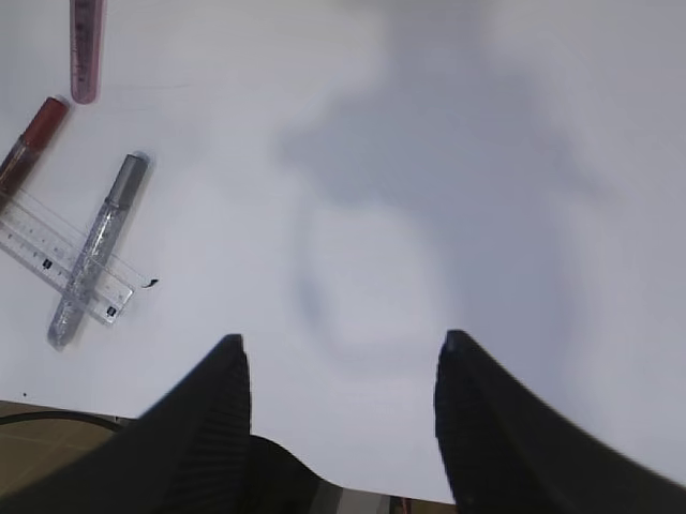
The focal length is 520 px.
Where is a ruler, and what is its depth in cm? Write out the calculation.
Position in the image: (46, 251)
Edge pixels: (46, 281), (80, 235)
Span in the image = √((80 − 46)² + (281 − 235)²) = 57 px
Actual span ≈ 3.4 cm
Distance = focal length × actual span ÷ span in the image = 520 × 3.4 ÷ 57 = 31.0 cm
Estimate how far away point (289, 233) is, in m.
0.319
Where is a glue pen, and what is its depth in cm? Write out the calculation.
Position in the image: (103, 235)
Edge pixels: (54, 346), (138, 156)
Span in the image = √((138 − 54)² + (346 − 156)²) = 208 px
Actual span ≈ 12.9 cm
Distance = focal length × actual span ÷ span in the image = 520 × 12.9 ÷ 208 = 32.2 cm
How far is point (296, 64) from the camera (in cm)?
31.5
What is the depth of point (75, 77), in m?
0.325
